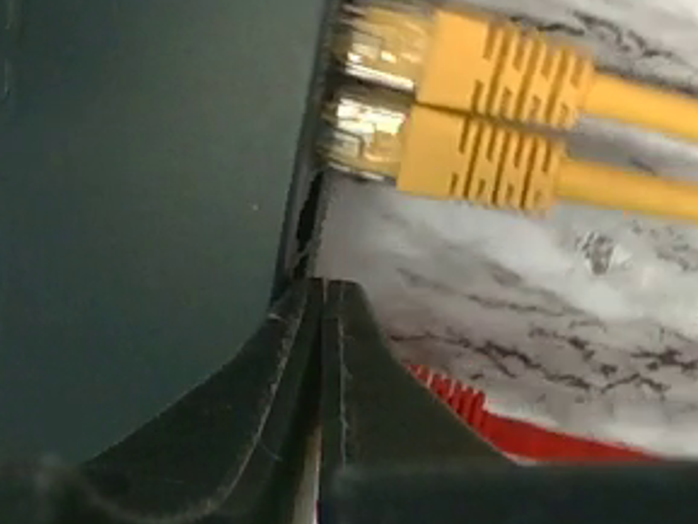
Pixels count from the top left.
Input: Say which is more distant from the camera: the point at column 544, row 498 or the point at column 208, row 269.
Output: point at column 208, row 269
Input: Say which is more distant from the camera: the point at column 691, row 440 or the point at column 336, row 54.
Output: point at column 691, row 440
Input: Say which is more distant from the camera: the point at column 522, row 129 or the point at column 30, row 358.
Output: point at column 30, row 358
